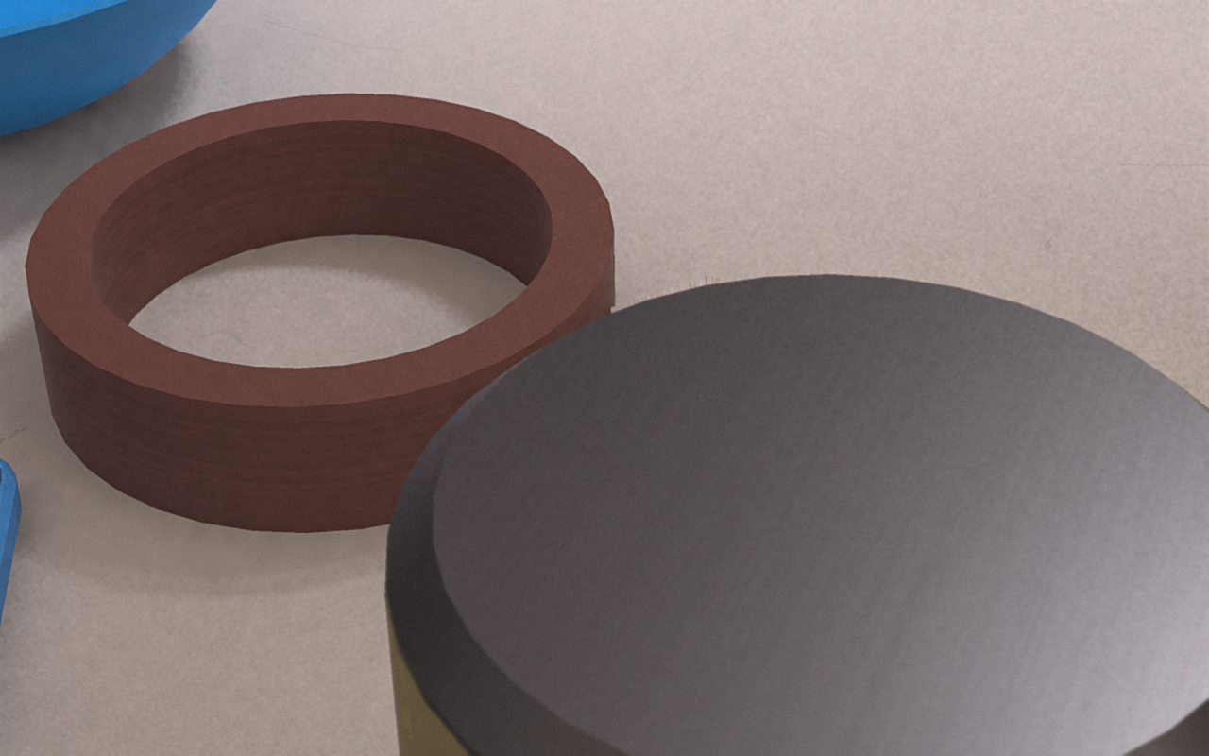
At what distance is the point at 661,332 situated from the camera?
20.3 cm

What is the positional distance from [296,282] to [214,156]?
0.086 feet

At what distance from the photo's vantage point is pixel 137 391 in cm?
34.6

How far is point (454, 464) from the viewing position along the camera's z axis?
18.8cm

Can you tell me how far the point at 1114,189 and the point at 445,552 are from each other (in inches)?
11.05

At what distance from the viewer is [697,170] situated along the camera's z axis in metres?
0.441

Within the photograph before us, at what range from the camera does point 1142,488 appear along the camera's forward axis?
184 mm

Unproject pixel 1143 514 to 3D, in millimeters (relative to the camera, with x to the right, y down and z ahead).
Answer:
(42, 11, 181)

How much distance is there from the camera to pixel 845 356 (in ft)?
0.654

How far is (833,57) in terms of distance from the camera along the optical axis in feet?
1.567

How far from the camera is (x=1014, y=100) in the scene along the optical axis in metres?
0.462

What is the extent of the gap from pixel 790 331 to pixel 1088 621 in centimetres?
4.3

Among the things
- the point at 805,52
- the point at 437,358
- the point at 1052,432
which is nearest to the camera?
the point at 1052,432

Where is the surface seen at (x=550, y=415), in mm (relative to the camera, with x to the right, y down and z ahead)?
(-5, 3, 193)

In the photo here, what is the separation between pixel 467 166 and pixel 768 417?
0.222 metres

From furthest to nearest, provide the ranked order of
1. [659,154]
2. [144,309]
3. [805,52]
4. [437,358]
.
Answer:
[805,52], [659,154], [144,309], [437,358]

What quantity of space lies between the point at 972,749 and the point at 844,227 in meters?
0.269

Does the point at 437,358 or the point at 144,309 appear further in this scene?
the point at 144,309

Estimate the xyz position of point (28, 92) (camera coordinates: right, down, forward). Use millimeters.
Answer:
(-105, -52, 421)

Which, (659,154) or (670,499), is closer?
(670,499)

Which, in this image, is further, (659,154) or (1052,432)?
(659,154)

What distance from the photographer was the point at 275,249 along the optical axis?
0.420m

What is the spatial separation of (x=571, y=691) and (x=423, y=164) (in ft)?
0.838
